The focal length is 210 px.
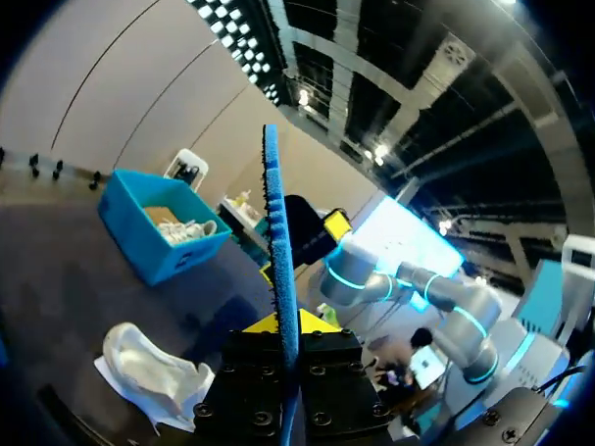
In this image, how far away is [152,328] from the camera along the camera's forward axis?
304 millimetres

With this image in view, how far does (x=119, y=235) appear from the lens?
38.0cm

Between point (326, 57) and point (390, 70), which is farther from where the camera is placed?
point (326, 57)

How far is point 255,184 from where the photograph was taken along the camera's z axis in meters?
2.610

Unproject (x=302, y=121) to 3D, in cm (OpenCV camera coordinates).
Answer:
(17.8, -339.6, 632.2)

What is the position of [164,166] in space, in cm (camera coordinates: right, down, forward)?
(-151.7, -66.9, 195.9)

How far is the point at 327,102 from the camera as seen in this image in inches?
214.06

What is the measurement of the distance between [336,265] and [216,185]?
2.548 m

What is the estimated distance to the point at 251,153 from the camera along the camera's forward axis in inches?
104.50

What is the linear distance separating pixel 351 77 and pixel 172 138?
416.1cm

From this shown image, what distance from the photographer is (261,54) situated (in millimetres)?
4241

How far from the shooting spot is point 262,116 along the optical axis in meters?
2.421

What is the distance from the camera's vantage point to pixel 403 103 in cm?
342.2

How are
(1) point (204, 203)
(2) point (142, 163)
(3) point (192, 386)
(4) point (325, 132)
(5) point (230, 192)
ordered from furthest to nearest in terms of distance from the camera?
(4) point (325, 132) > (5) point (230, 192) > (2) point (142, 163) > (1) point (204, 203) > (3) point (192, 386)

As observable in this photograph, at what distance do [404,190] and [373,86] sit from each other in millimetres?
2938

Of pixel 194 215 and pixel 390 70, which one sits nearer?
pixel 194 215

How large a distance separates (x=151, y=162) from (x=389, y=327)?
3197mm

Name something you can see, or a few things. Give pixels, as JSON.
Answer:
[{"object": "insole", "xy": [276, 245]}]
